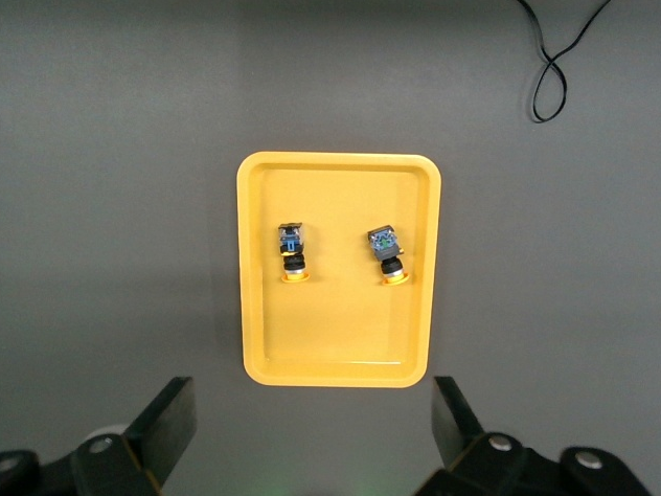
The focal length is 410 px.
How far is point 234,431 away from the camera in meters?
0.643

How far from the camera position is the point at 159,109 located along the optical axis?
0.534 m

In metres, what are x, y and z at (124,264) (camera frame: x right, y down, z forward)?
(-0.297, 0.024, 0.584)

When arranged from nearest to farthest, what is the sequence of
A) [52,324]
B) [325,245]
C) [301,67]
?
[301,67] < [325,245] < [52,324]

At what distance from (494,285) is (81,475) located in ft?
1.855

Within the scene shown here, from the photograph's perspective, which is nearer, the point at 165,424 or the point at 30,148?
the point at 165,424

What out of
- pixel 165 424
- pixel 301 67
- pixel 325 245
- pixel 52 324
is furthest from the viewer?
pixel 52 324

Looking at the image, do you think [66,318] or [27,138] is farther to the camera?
[66,318]

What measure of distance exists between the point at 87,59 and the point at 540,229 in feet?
2.123

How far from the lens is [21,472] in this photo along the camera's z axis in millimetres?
97

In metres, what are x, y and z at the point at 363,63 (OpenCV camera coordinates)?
(0.042, -0.236, 0.516)

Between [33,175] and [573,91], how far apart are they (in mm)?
734

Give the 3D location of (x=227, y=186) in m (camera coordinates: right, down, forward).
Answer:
(-0.141, -0.084, 0.556)

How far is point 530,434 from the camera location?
2.076 ft

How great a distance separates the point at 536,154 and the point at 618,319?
27.9 centimetres

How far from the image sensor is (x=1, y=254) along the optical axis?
58.5 centimetres

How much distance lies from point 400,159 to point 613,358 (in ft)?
1.461

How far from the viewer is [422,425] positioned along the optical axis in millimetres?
633

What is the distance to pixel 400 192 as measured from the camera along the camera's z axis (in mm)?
550

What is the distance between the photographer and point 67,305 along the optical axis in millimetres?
600

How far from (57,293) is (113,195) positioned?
0.585 feet

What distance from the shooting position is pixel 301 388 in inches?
24.53
